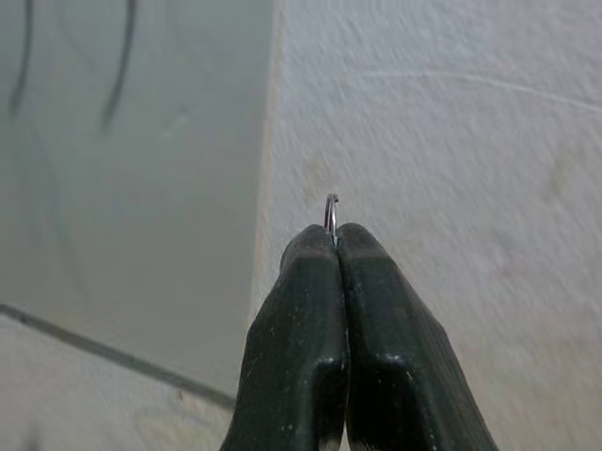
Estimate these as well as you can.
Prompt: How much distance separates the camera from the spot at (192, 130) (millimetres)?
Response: Roughly 152 mm from the viewpoint.

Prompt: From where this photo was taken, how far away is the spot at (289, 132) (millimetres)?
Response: Maybe 139 mm.

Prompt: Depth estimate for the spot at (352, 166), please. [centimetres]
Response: Somewhere near 13.3 cm.

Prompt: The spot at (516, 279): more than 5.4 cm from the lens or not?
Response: Yes.

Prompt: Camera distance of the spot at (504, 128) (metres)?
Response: 0.115 m, roughly.

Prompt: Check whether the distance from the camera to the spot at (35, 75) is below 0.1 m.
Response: No.

